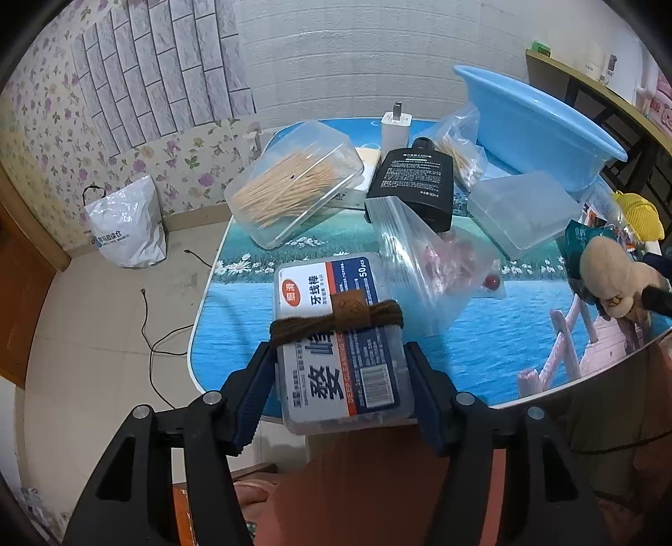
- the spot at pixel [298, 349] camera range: 3.8in
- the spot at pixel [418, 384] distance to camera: 3.4in
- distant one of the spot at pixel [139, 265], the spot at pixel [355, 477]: the spot at pixel [139, 265]
